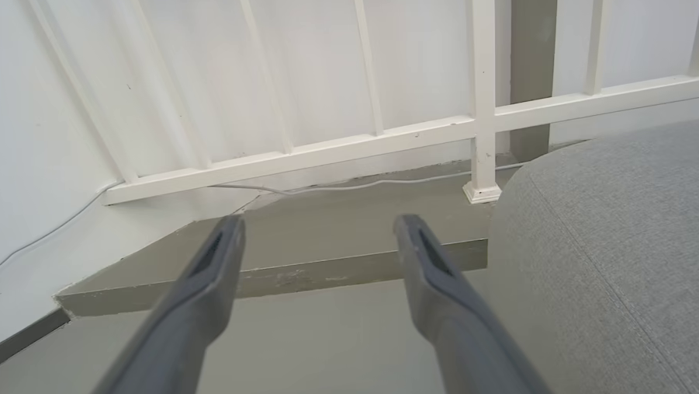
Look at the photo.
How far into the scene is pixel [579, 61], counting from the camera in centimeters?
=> 88.3
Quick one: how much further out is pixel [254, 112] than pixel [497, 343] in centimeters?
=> 92.7
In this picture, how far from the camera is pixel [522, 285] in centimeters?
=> 40.8
